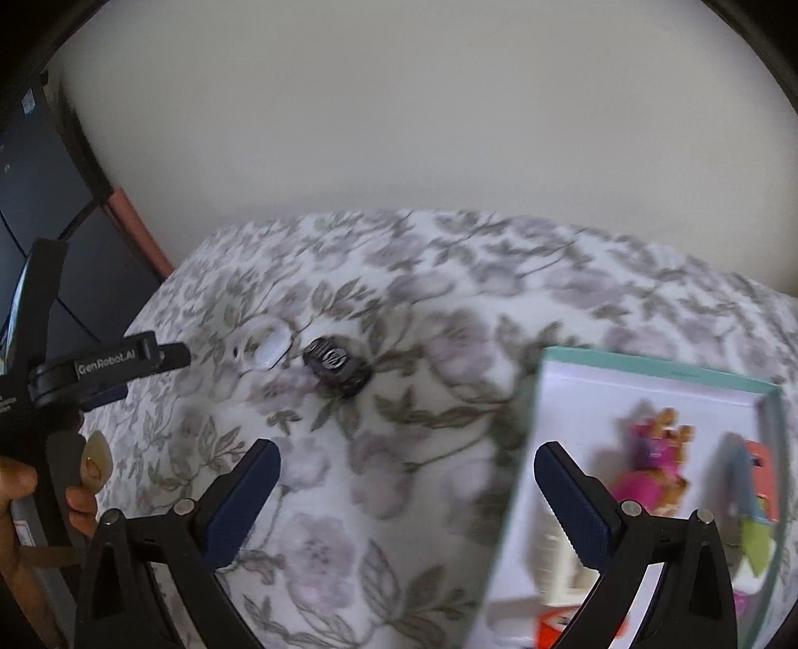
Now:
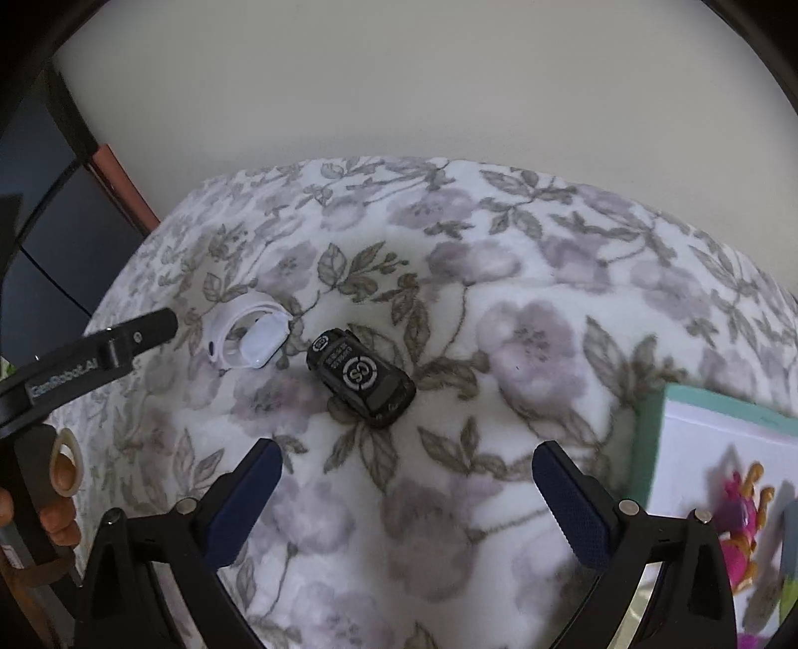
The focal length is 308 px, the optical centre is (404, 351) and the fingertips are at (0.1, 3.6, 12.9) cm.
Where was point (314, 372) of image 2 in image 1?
[307, 367]
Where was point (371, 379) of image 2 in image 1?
[341, 361]
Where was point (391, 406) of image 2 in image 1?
[355, 380]
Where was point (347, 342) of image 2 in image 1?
[329, 342]
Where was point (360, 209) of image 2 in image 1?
[344, 255]
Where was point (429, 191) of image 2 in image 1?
[393, 238]
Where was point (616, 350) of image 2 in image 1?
[523, 335]
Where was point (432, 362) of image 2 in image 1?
[385, 354]
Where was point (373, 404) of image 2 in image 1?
[342, 377]
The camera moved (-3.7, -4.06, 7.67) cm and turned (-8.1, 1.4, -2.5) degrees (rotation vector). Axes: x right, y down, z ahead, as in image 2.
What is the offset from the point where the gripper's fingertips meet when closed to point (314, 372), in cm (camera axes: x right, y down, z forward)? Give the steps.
Match in image 1: (307, 367)
Lens distortion: small
Corrected for the turn = (307, 367) rotated by (8.1, -1.4, 2.5) degrees = (299, 319)
Parallax in y = 319 − 372 = -53 px
Pixels from centre = 319 − 351 = -32 px
Depth = (focal length × move down − pixels from centre × move ahead) / parallax = (308 × (-4.06) − (-32) × 7.67) / (-53) = (-1250.48 − (-245.44)) / (-53) = -1005.04 / (-53) = 19.0 cm
Right of the camera ≈ -5.7 cm
Down from the camera ≈ 1.3 cm
From the fingertips = (right, down, depth) − fingertips = (-5.7, 1.3, 19.0) − (0.1, 3.6, 12.9) = (-5.8, -2.3, 6.1) cm
Between the fingers? no
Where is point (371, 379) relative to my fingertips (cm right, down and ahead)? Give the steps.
Match in image 1: (341, 361)
Lens distortion: small
Corrected for the turn = (341, 361) rotated by (8.1, -1.4, 2.5) degrees = (333, 314)
Parallax in y = 314 − 379 = -65 px
Pixels from centre = 314 − 351 = -37 px
Depth = (focal length × move down − pixels from centre × move ahead) / parallax = (308 × (-4.06) − (-37) × 7.67) / (-65) = (-1250.48 − (-283.79)) / (-65) = -966.69 / (-65) = 14.9 cm
Right of the camera = (x − centre x) × depth / focal length = (371 − 404) × 14.9 / 308 = -1.6 cm
Down from the camera = (y − centre y) × depth / focal length = (379 − 351) × 14.9 / 308 = 1.4 cm
From the fingertips = (right, down, depth) − fingertips = (-1.6, 1.4, 14.9) − (0.1, 3.6, 12.9) = (-1.7, -2.2, 2.0) cm
Between the fingers? no
